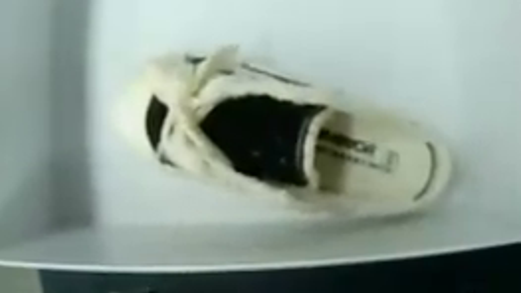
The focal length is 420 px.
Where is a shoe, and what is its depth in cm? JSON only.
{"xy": [232, 123], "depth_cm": 27.8}
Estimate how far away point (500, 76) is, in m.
0.255
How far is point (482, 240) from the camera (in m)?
0.213
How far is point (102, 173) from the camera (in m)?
0.344
